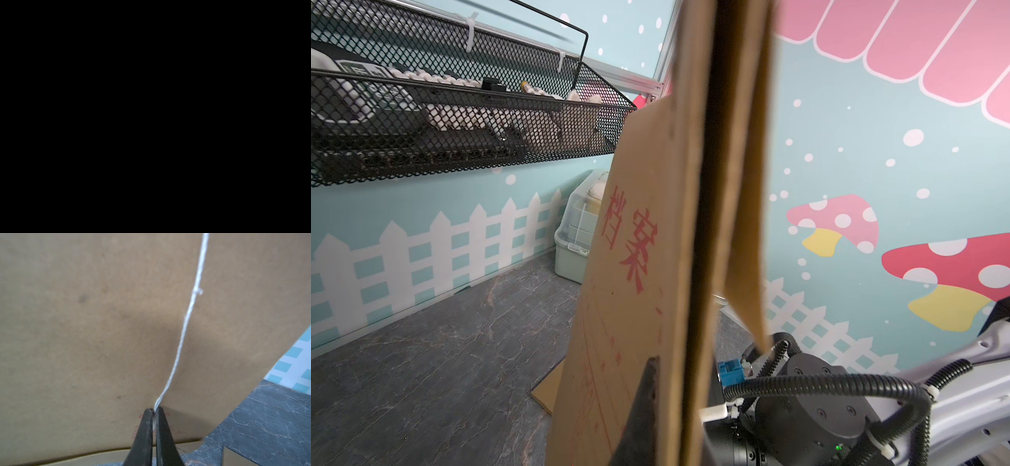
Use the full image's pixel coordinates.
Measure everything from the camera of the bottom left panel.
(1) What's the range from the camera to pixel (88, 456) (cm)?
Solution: I'd estimate 12.0 centimetres.
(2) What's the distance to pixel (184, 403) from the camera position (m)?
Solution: Close to 0.093 metres.
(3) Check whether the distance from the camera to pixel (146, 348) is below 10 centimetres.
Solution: Yes.
